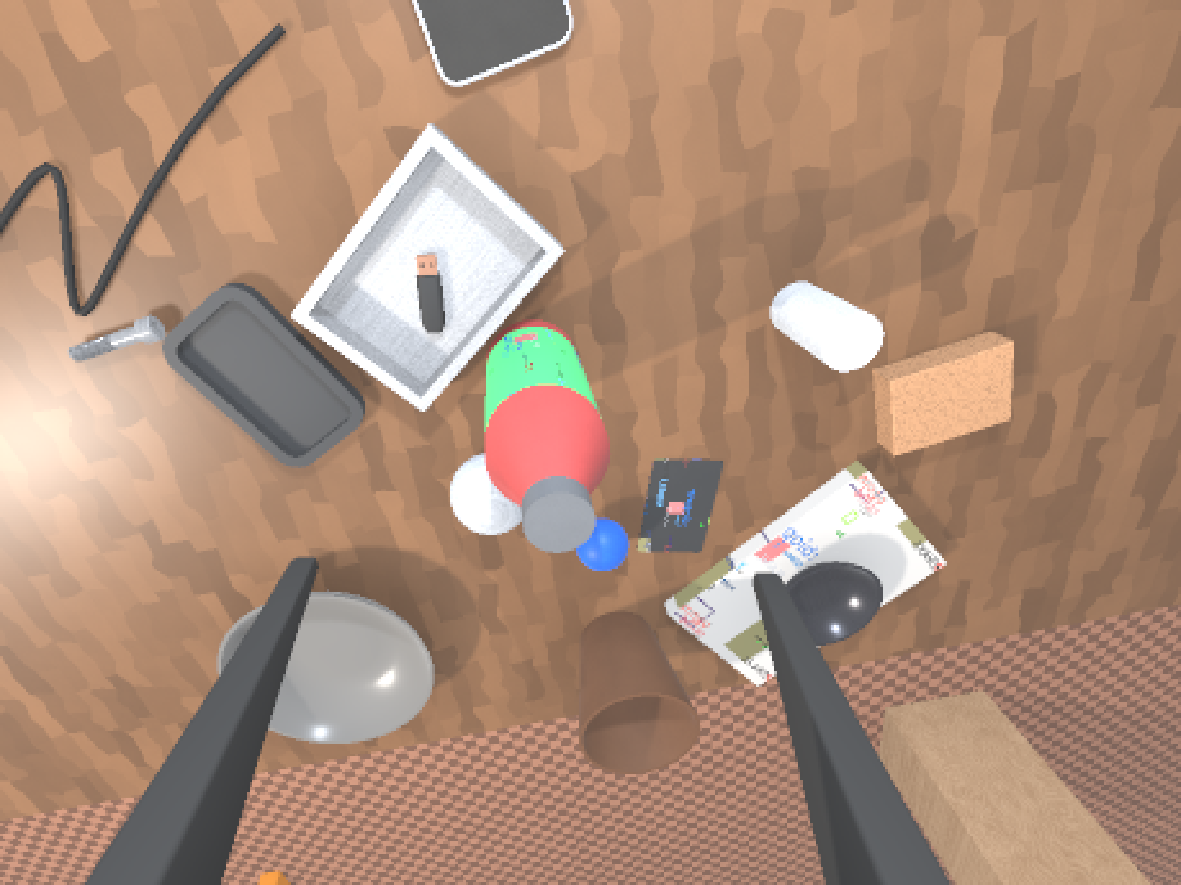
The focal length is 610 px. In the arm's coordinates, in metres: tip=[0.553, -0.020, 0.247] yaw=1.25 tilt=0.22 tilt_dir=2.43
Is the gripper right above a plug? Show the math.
Plug: at (430, 294)
Where the gripper would land: (508, 303)
Gap right in the image ≈ -0.046 m
Gap up in the image ≈ 0.000 m
Image right, in the arm's axes = (cos(yaw), sin(yaw)) = (cos(1.25), sin(1.25)) = (0.315, 0.949)
Image up, in the arm's axes = (-sin(yaw), cos(yaw)) = (-0.949, 0.315)
Move = gap right × image right + gap up × image up = -0.046 × (0.315, 0.949) + 0.000 × (-0.949, 0.315) = (-0.014, -0.044) m
New position = tip + move = (0.553, -0.020) + (-0.014, -0.044) = (0.539, -0.064) m
Distance to move = √((-0.014)² + (-0.044)²) = 0.046 m
Lined up (within 0.02 m)? 0.046 ≥ 0.02, so no
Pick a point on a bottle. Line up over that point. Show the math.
Bottle: at (544, 433)
Where the gripper would land: (508, 303)
Gap right in the image ≈ 0.013 m
Gap up in the image ≈ -0.027 m
Image right, in the arm's axes = (cos(yaw), sin(yaw)) = (cos(1.25), sin(1.25)) = (0.315, 0.949)
Image up, in the arm's axes = (-sin(yaw), cos(yaw)) = (-0.949, 0.315)
Move = gap right × image right + gap up × image up = 0.013 × (0.315, 0.949) + (-0.027) × (-0.949, 0.315) = (0.030, 0.004) m
New position = tip + move = (0.553, -0.020) + (0.030, 0.004) = (0.583, -0.016) m
Distance to move = √(0.030² + 0.004²) = 0.030 m
Lined up before moving (within 0.02 m)? 0.030 ≥ 0.02, so no
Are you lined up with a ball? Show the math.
Ball: at (482, 500)
Where the gripper would land: (508, 303)
Gap right in the image ≈ -0.016 m
Gap up in the image ≈ -0.122 m
Image right, in the arm's axes = (cos(yaw), sin(yaw)) = (cos(1.25), sin(1.25)) = (0.315, 0.949)
Image up, in the arm's axes = (-sin(yaw), cos(yaw)) = (-0.949, 0.315)
Move = gap right × image right + gap up × image up = -0.016 × (0.315, 0.949) + (-0.122) × (-0.949, 0.315) = (0.111, -0.054) m
New position = tip + move = (0.553, -0.020) + (0.111, -0.054) = (0.664, -0.074) m
Distance to move = √(0.111² + (-0.054)²) = 0.123 m
Lined up (within 0.02 m)? 0.123 ≥ 0.02, so no
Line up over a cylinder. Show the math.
Cylinder: at (827, 325)
Where the gripper would land: (508, 303)
Gap right in the image ≈ 0.177 m
Gap up in the image ≈ 0.000 m
Image right, in the arm's axes = (cos(yaw), sin(yaw)) = (cos(1.25), sin(1.25)) = (0.315, 0.949)
Image up, in the arm's axes = (-sin(yaw), cos(yaw)) = (-0.949, 0.315)
Move = gap right × image right + gap up × image up = 0.177 × (0.315, 0.949) + 0.000 × (-0.949, 0.315) = (0.056, 0.168) m
New position = tip + move = (0.553, -0.020) + (0.056, 0.168) = (0.609, 0.148) m
Distance to move = √(0.056² + 0.168²) = 0.177 m
Lined up before moving (within 0.02 m)? 0.177 ≥ 0.02, so no
